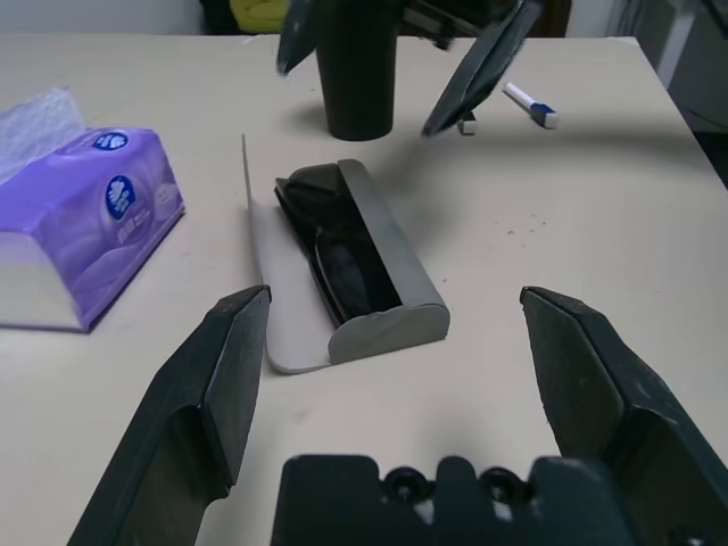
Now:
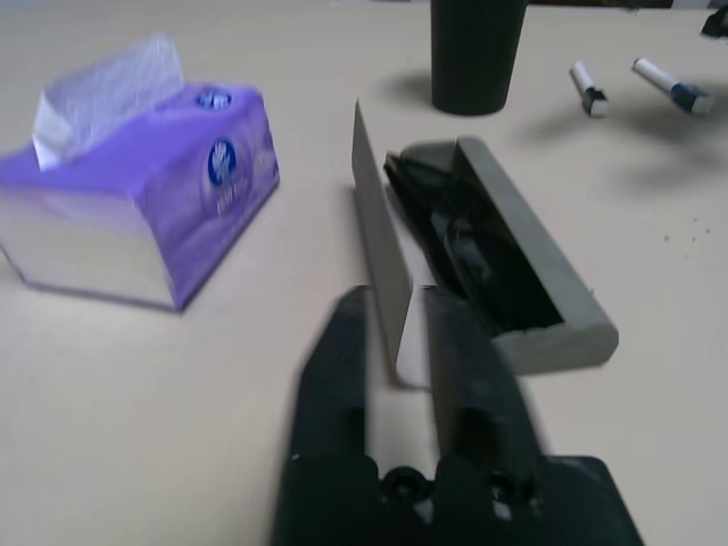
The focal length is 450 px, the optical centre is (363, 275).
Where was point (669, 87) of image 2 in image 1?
[528, 105]
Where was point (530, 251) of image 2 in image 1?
[384, 251]
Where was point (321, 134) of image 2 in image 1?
[226, 165]
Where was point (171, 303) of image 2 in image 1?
[78, 325]
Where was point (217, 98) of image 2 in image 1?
[114, 140]
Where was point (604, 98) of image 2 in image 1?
[473, 118]
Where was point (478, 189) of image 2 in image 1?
[350, 204]
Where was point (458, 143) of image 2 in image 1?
[338, 166]
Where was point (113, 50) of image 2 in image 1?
[24, 94]
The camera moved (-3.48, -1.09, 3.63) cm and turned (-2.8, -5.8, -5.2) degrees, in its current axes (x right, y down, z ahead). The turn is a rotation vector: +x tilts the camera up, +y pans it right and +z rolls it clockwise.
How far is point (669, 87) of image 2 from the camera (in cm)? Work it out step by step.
In image 1: (528, 105)
Lens distortion: small
Corrected for the turn = (528, 105) rotated by (2.8, 5.8, 5.2) degrees = (603, 90)
Shift in x = 603 - 669 = -66 px
Pixels from centre = 603 - 363 = 240 px
Depth = (focal length * move right - pixels from centre * move ahead) / shift = (450 * (-3.48) - 240 * 3.63) / (-66) = (-1566 - 871.2) / (-66) = -2437.2 / (-66) = 36.9 cm
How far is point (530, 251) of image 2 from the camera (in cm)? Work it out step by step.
In image 1: (384, 251)
Lens distortion: small
Corrected for the turn = (384, 251) rotated by (2.8, 5.8, 5.2) degrees = (433, 233)
Shift in x = 433 - 530 = -97 px
Pixels from centre = 433 - 363 = 70 px
Depth = (focal length * move right - pixels from centre * move ahead) / shift = (450 * (-3.48) - 70 * 3.63) / (-97) = (-1566 - 254.1) / (-97) = -1820.1 / (-97) = 18.8 cm
